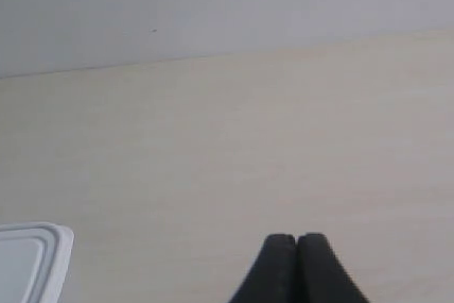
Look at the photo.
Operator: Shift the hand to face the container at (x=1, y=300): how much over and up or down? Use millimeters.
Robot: left: 150 millimeters / down: 105 millimeters
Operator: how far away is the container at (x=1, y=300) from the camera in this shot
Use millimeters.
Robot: 273 millimeters
